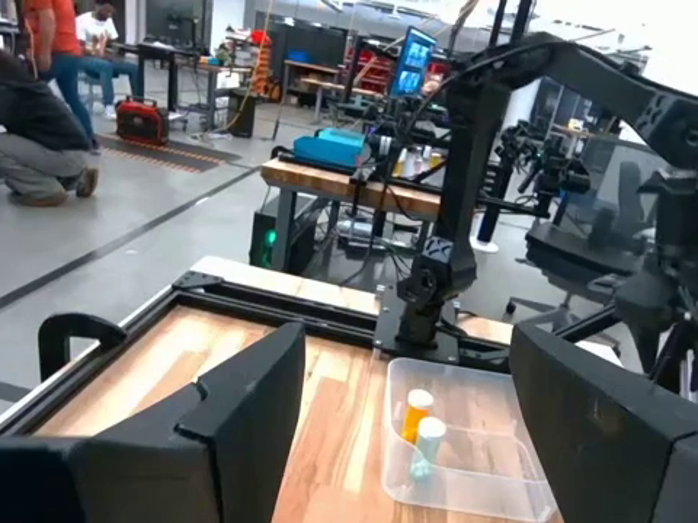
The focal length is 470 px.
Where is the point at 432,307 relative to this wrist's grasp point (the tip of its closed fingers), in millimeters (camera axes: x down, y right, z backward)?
(46, 105, -563)

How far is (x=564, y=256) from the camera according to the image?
2.351 metres

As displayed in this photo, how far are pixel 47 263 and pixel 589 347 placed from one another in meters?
2.664

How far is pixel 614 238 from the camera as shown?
2.480m

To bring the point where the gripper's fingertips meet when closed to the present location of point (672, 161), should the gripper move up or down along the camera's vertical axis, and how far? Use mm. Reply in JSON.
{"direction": "up", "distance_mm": 121}

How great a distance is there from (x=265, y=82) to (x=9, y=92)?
268.5cm

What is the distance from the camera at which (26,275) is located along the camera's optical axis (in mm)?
2405

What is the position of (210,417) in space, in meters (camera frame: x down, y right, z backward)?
(0.021, -0.019, -0.064)

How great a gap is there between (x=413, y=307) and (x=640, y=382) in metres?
0.605

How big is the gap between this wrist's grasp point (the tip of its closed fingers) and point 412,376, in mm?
463

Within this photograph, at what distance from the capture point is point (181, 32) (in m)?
5.181

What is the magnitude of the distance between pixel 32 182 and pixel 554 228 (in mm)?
3276

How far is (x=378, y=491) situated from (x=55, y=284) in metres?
2.416

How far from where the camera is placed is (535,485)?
436 millimetres

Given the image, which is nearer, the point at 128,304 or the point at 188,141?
the point at 128,304

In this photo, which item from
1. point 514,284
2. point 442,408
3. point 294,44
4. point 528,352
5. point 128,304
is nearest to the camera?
point 528,352

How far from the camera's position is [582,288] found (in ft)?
7.541

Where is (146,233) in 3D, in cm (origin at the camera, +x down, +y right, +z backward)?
(-18.4, -131.6, -313.0)

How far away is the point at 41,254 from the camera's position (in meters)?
2.636

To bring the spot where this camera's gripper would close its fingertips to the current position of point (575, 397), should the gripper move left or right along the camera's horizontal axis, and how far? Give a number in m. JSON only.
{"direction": "right", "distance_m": 0.023}

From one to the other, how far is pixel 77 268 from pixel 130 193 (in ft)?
4.404

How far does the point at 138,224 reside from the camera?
127.50 inches

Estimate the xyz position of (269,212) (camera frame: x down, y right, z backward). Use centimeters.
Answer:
(-22.4, -36.1, -219.3)

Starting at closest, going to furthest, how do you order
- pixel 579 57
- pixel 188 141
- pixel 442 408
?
pixel 579 57, pixel 442 408, pixel 188 141

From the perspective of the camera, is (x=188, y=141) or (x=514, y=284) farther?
(x=188, y=141)

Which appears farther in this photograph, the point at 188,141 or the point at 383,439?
the point at 188,141

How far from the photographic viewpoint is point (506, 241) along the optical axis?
151.47 inches
